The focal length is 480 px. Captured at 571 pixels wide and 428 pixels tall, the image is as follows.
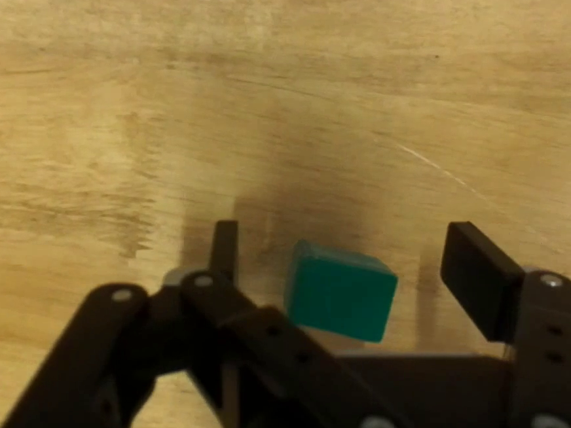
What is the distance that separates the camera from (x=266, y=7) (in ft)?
0.609

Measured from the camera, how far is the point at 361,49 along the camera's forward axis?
18.7cm

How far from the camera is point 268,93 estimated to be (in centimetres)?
18.8

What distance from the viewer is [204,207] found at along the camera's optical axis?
19.1 centimetres

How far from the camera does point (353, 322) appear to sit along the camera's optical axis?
16.4cm

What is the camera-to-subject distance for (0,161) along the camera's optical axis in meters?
0.189

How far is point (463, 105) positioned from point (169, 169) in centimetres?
11.8

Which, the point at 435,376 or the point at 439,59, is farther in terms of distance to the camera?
the point at 439,59

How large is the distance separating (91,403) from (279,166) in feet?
0.414

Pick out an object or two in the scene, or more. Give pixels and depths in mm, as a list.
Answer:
- green block (342, 292): 163 mm

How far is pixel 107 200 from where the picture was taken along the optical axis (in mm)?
191

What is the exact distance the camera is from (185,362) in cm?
11.7

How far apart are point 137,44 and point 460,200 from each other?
141 millimetres

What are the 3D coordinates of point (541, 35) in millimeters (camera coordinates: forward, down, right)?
(187, -68, 97)

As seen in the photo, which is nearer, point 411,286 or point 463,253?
point 463,253

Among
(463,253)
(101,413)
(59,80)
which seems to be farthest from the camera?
(59,80)

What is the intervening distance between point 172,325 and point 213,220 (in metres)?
0.084

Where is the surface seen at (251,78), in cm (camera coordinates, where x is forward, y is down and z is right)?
(18.8, -5.3, -1.4)
